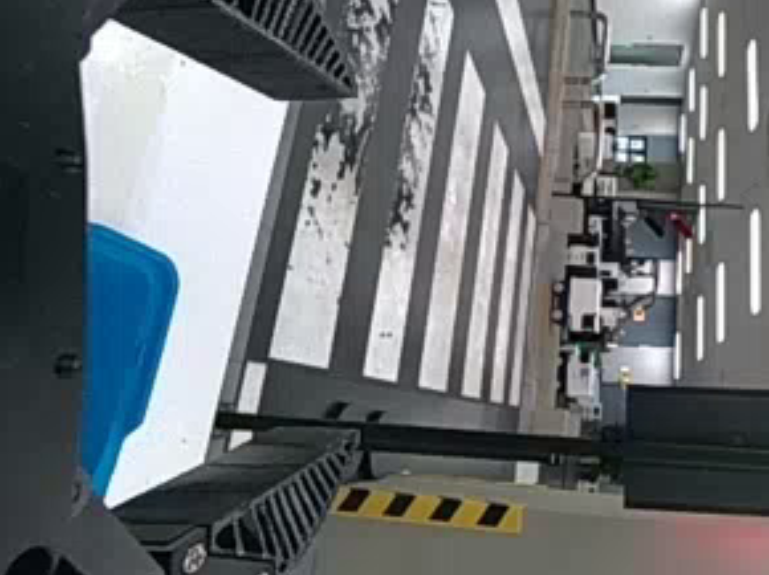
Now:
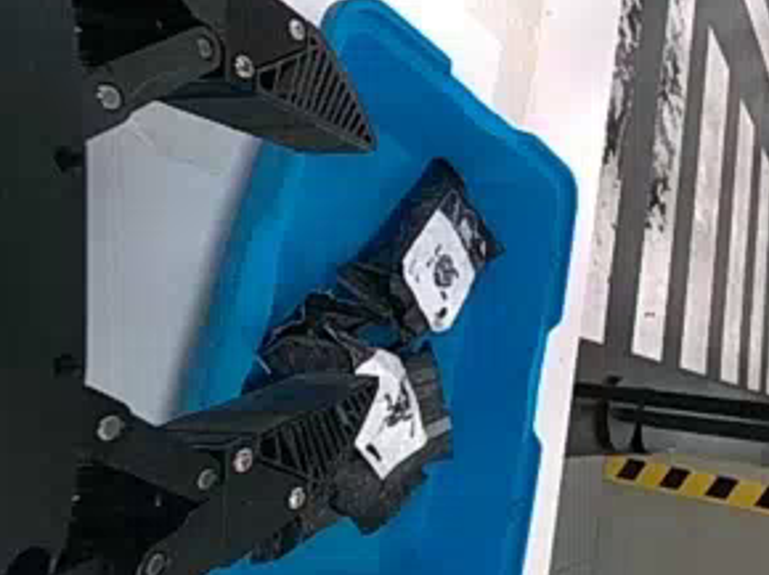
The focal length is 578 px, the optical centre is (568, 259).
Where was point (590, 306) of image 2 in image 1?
[315, 328]
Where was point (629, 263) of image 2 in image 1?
[364, 283]
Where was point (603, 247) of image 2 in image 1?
[333, 267]
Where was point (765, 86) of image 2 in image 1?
[520, 111]
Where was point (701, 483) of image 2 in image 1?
[425, 507]
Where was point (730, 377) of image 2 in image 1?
[472, 392]
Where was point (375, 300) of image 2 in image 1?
out of view
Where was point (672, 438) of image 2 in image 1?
[404, 461]
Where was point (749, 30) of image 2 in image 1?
[507, 57]
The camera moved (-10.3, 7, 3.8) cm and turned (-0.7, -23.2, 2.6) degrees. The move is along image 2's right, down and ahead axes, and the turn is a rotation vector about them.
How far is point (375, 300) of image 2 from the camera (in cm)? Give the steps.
In image 1: out of view, so can't triangulate
Depth ≈ 32.6 cm
